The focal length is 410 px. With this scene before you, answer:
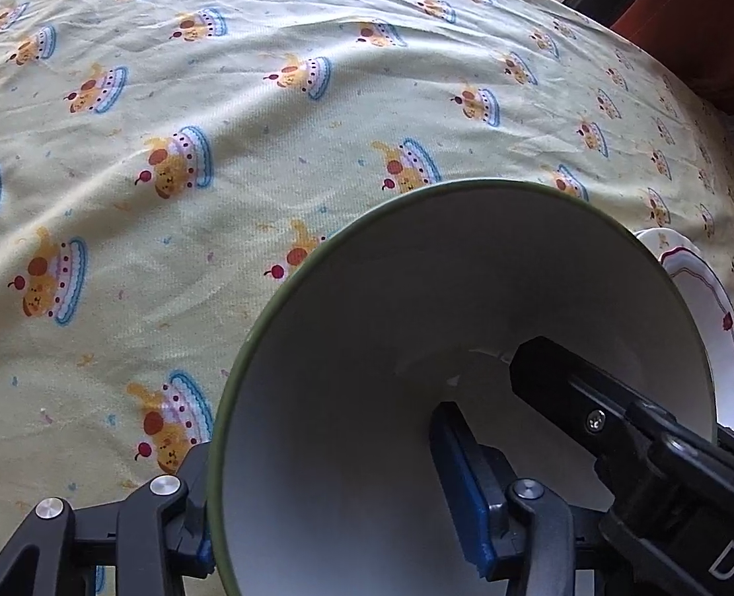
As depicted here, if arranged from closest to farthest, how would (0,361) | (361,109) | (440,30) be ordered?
(0,361) → (361,109) → (440,30)

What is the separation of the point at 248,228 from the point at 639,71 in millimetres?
534

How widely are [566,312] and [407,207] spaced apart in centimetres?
6.2

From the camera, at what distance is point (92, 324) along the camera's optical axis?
0.137 m

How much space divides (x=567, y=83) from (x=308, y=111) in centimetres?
24.9

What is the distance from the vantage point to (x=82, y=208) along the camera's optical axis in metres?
0.142

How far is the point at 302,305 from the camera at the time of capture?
8.2 centimetres

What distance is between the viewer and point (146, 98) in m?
0.172

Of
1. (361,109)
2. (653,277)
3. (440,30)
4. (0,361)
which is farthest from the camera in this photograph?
(440,30)

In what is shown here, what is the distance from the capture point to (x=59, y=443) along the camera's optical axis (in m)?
0.120

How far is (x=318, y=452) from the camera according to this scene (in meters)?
0.101

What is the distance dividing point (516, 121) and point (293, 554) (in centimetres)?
27.3

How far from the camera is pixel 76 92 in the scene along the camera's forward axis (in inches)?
6.32

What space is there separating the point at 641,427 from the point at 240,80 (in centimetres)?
22.6

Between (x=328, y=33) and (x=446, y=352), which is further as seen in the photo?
(x=328, y=33)

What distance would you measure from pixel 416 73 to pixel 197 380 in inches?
8.60

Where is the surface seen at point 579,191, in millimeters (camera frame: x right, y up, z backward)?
(144, 72, -242)

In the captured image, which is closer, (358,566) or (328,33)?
(358,566)

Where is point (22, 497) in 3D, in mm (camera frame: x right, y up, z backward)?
(-141, -83, -106)

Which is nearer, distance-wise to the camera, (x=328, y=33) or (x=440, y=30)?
(x=328, y=33)

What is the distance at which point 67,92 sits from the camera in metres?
0.159

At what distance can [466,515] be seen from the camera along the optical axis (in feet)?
0.270

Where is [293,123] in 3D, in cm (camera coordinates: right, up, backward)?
(-3.7, 8.9, -19.1)
